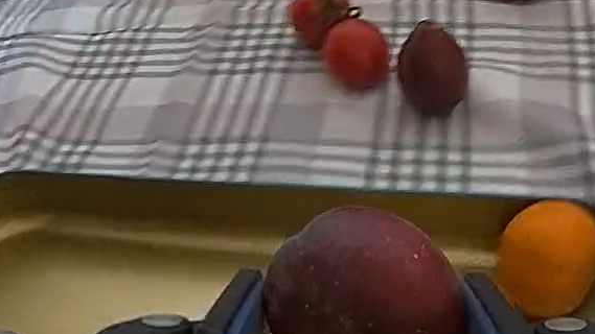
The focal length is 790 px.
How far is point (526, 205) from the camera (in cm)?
30.3
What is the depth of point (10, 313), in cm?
31.3
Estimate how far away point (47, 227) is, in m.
0.346
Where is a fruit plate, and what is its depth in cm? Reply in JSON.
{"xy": [47, 259], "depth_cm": 33.6}
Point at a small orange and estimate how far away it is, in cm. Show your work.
Position in the image: (553, 244)
Edges: (502, 235), (594, 281)
Size in the image = sqrt((594 - 502)^2 + (281 - 235)^2) = 103 px
Actual size ≈ 3.9 cm
Depth = focal length * actual size / size in the image = 790 * 3.9 / 103 = 29.9 cm
